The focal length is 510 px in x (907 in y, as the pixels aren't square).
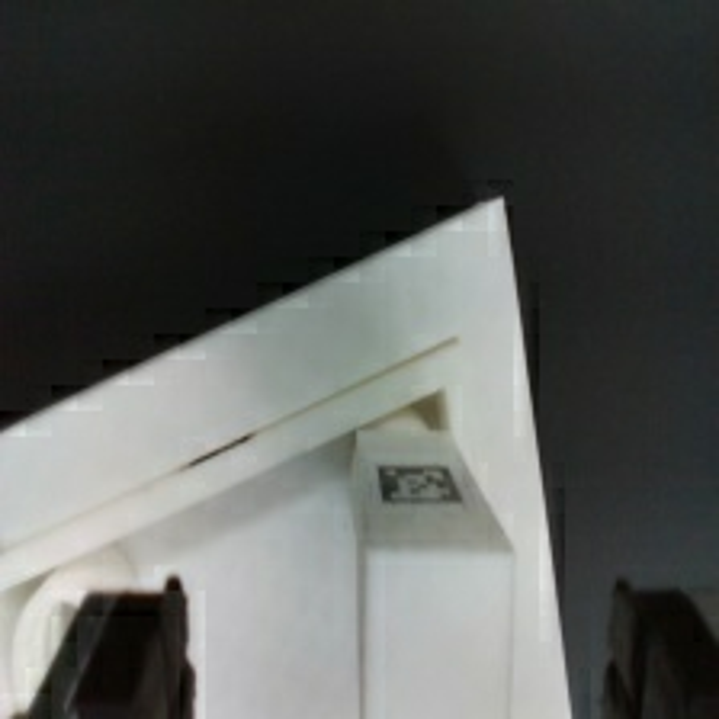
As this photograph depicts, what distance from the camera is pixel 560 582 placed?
0.200 meters

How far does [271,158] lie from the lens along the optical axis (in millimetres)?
184

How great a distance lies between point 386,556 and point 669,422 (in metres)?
0.149

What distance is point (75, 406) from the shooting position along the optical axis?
16.0cm

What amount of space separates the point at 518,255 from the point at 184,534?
13.7 cm

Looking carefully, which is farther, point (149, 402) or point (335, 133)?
point (335, 133)

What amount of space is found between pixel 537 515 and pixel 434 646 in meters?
0.077

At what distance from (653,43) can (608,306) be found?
0.184 feet

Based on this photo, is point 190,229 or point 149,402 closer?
point 149,402

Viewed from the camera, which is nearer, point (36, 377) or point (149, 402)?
point (149, 402)

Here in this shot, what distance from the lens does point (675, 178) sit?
19.0cm

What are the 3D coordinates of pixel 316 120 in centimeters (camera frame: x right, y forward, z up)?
(-1.8, 18.4, 4.8)

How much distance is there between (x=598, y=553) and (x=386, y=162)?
11.9 centimetres

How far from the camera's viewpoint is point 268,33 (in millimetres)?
181

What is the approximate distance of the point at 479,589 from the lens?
0.103 meters

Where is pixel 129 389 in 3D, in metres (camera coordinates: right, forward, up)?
(-0.074, 0.160, -0.006)

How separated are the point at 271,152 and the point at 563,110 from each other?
0.107 m

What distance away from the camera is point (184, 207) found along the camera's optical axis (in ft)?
0.602

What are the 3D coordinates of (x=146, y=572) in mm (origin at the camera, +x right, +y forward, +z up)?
(-81, 189, -46)

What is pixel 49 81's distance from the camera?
17.8cm

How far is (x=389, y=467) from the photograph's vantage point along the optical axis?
5.46 inches
